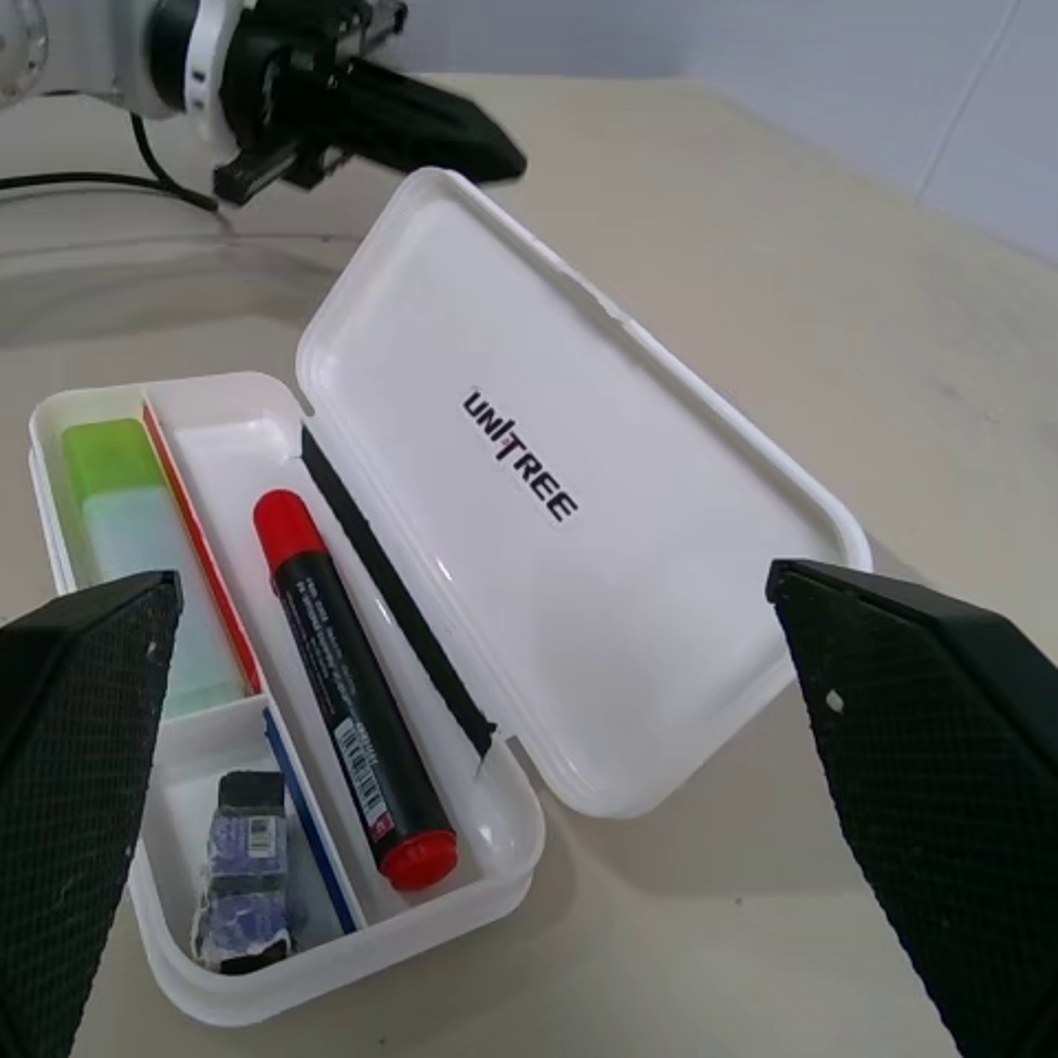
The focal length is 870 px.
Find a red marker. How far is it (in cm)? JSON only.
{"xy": [344, 688], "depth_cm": 21.8}
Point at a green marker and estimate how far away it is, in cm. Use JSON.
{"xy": [124, 530], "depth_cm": 25.2}
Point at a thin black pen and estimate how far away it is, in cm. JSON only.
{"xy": [393, 600], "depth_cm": 24.6}
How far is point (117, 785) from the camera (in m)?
0.081
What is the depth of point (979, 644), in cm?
7.1
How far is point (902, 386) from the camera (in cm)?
40.3
